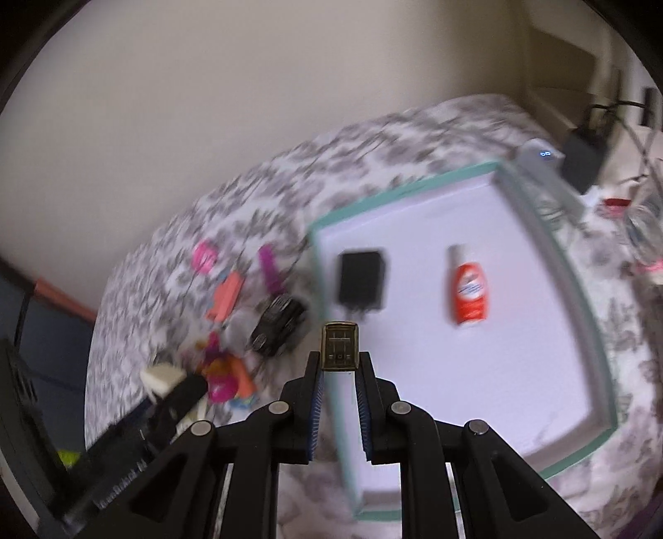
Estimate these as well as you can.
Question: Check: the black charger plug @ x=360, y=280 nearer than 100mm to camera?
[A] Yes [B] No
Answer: [B] No

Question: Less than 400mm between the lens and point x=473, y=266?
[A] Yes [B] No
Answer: [A] Yes

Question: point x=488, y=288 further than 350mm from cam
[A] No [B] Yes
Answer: [A] No

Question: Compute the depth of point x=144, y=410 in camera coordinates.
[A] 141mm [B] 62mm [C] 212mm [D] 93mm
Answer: [A] 141mm

